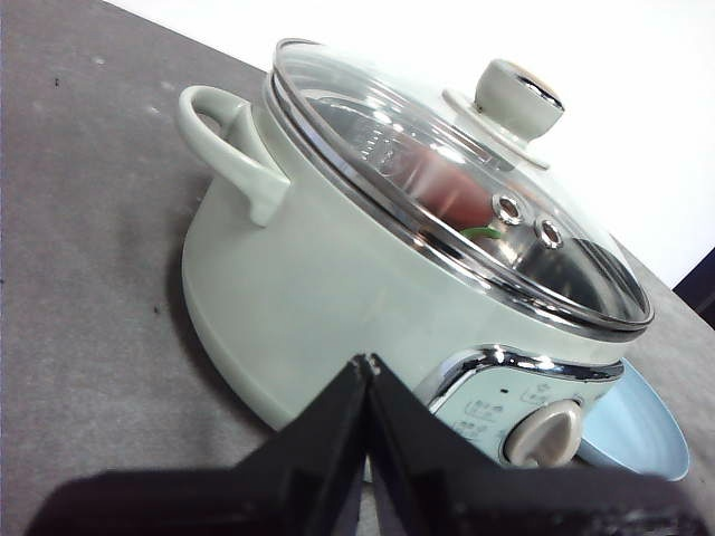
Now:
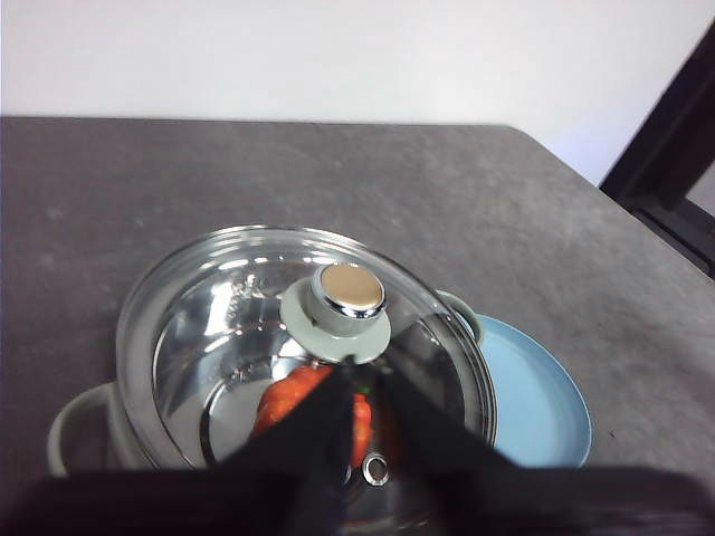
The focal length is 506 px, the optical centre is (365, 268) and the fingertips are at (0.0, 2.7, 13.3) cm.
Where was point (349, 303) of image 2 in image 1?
[535, 85]
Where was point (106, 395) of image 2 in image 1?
[240, 108]
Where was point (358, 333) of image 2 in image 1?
[532, 131]
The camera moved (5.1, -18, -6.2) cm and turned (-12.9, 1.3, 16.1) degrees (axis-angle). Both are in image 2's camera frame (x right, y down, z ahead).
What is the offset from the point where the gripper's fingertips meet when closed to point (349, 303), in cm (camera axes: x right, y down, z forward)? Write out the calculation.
Same point in image 1: (535, 85)
Lens distortion: small
Without the rotation = (535, 85) rotated by (12.9, -1.3, -16.1) degrees = (462, -101)
Disparity in y = -101 - 303 = -404 px
Pixels from centre = -101 - 268 = -369 px
Depth = (focal length · move down - pixels from centre · move ahead) / disparity = (506 · (-18) - (-369) · (-6.2)) / (-404) = (-9108 - 2287.8) / (-404) = -11395.8 / (-404) = 28.2 cm
Right of the camera = (x - centre x) · depth / focal length = (349 - 365) · 28.2 / 506 = -0.9 cm
Down from the camera = (y - centre y) · depth / focal length = (303 - 268) · 28.2 / 506 = 2.0 cm
Offset = (right, down, depth) - fingertips = (-0.9, 2.0, 28.2) - (0.0, 2.7, 13.3) = (-0.9, -0.7, 14.9) cm
Would closing now pinch that exact spot? no
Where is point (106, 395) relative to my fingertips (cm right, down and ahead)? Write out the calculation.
Same point in image 1: (240, 108)
Lens distortion: small
Without the rotation = (240, 108) rotated by (12.9, -1.3, -16.1) degrees = (155, 20)
Disparity in y = 20 - 395 = -375 px
Pixels from centre = 20 - 268 = -248 px
Depth = (focal length · move down - pixels from centre · move ahead) / disparity = (506 · (-18) - (-248) · (-6.2)) / (-375) = (-9108 - 1537.6) / (-375) = -10645.6 / (-375) = 28.4 cm
Right of the camera = (x - centre x) · depth / focal length = (106 - 365) · 28.4 / 506 = -14.5 cm
Down from the camera = (y - centre y) · depth / focal length = (395 - 268) · 28.4 / 506 = 7.1 cm
Offset = (right, down, depth) - fingertips = (-14.5, 7.1, 28.4) - (0.0, 2.7, 13.3) = (-14.5, 4.4, 15.1) cm
Would closing now pinch that exact spot? no
